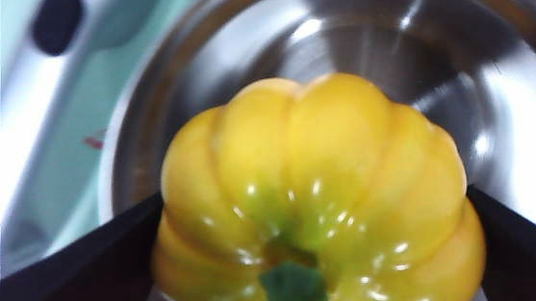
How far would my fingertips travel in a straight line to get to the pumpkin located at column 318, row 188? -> 38 mm
